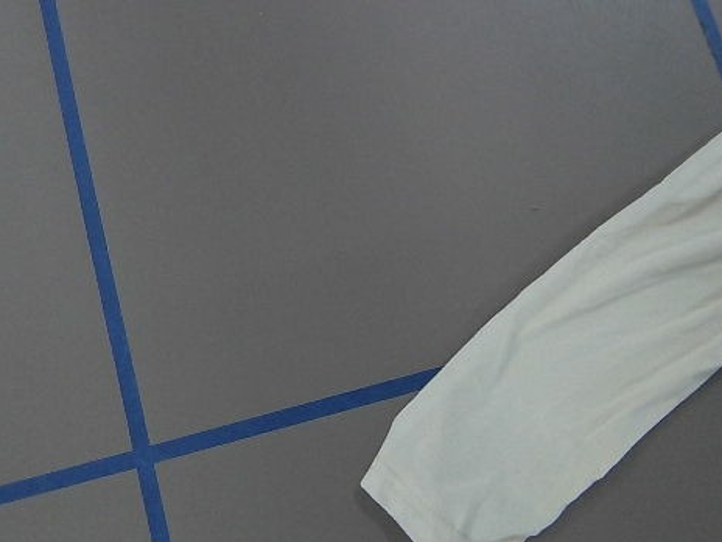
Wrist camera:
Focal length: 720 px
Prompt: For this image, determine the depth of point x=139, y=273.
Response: approximately 42.1 cm

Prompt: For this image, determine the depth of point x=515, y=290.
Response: approximately 43.0 cm

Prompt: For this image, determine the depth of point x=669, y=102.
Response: approximately 45.4 cm

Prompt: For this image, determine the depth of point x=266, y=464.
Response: approximately 40.8 cm

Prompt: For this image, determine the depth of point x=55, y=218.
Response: approximately 42.4 cm

